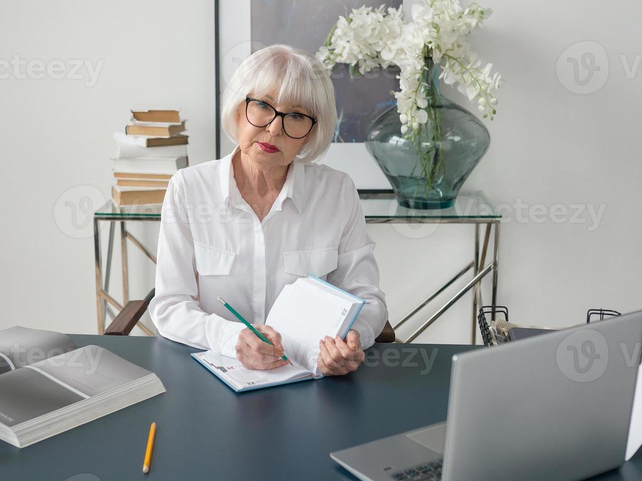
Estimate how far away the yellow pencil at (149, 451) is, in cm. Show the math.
Opposite edges: (153, 422), (145, 474)
Real size across the line of sight ≈ 7.9 cm
Apparent size = √((153 − 145)² + (474 − 422)²) = 53 px
Focal length ≈ 790 px
Distance = focal length × real size ÷ apparent size = 790 × 7.9 ÷ 53 = 117.8 cm
